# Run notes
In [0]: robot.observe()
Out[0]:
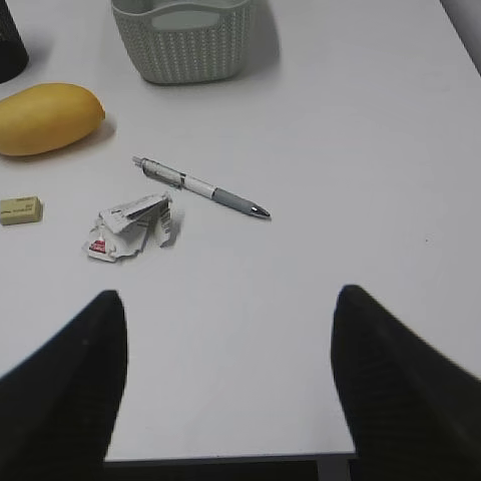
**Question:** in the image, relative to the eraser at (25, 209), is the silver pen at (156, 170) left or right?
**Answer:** Right

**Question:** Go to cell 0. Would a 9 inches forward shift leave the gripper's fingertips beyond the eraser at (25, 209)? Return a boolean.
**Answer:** False

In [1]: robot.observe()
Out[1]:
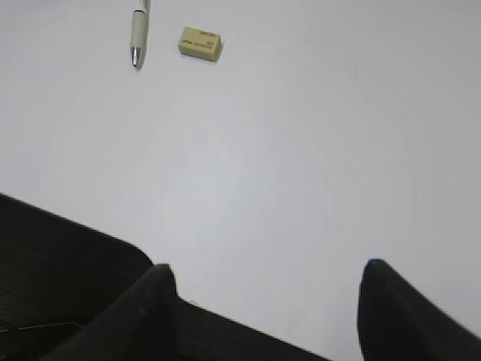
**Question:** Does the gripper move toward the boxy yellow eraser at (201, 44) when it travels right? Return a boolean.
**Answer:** False

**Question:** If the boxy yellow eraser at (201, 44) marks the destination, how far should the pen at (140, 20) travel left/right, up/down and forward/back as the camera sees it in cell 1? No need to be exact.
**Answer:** Right: 2 inches, down: 1 inch and back: 0 inches

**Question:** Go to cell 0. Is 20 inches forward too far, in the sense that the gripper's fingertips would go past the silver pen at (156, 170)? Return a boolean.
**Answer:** True

